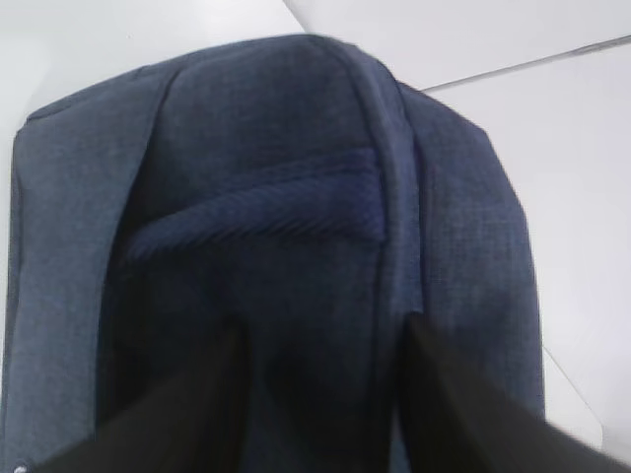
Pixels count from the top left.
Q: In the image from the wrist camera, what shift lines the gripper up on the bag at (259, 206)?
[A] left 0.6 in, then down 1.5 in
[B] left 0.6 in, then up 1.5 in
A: B
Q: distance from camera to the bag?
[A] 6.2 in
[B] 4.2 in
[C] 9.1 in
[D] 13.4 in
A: B
